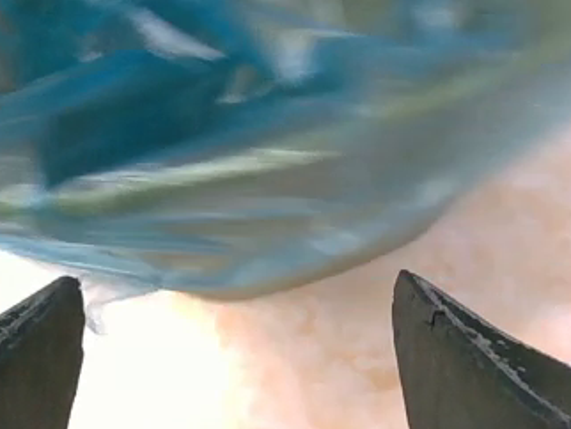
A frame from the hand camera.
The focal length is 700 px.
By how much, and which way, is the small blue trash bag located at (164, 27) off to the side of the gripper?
2.5 centimetres to the left
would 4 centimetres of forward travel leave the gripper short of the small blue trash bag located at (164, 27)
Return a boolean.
true
